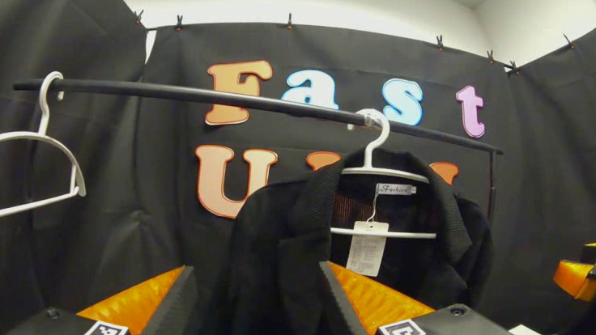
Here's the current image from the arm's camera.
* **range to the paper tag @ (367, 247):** 36 cm
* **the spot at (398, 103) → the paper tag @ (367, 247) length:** 96 cm
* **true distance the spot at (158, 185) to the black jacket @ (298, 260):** 95 cm
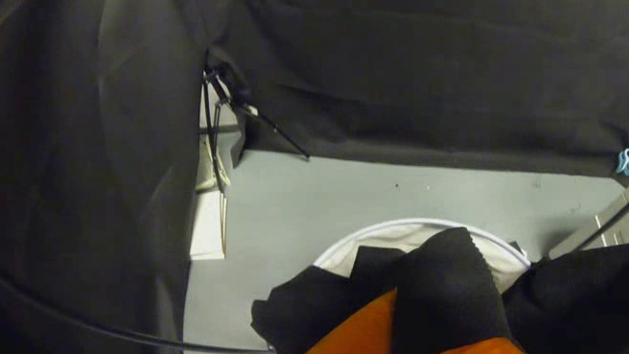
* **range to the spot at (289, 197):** 109 cm
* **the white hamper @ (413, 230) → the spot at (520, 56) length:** 64 cm
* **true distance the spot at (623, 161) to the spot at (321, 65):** 131 cm
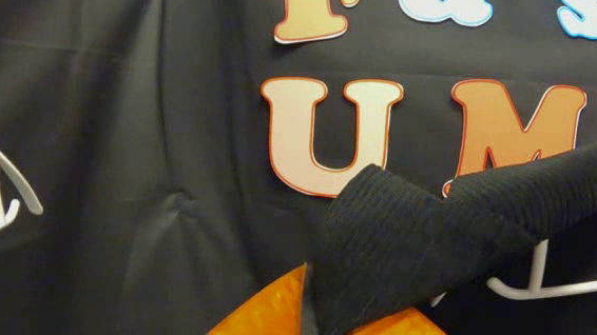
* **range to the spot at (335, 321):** 11 cm
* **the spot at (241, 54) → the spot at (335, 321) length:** 89 cm
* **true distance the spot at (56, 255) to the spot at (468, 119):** 101 cm
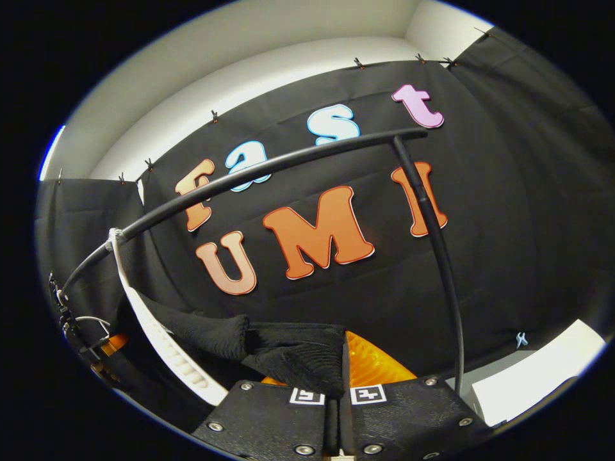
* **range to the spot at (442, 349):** 73 cm
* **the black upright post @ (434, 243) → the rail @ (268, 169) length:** 24 cm
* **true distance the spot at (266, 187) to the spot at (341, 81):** 72 cm
